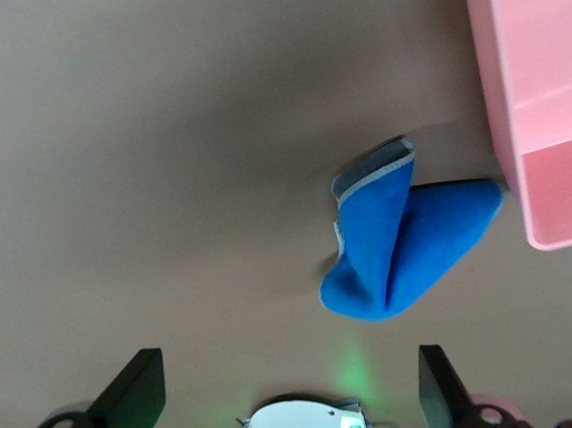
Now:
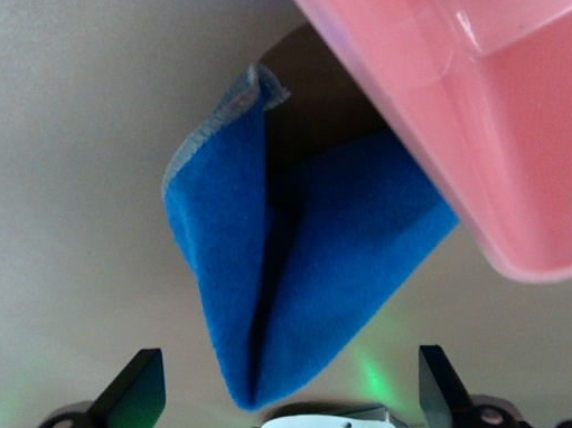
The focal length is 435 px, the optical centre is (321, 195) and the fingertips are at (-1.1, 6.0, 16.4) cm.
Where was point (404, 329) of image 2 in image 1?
[407, 328]
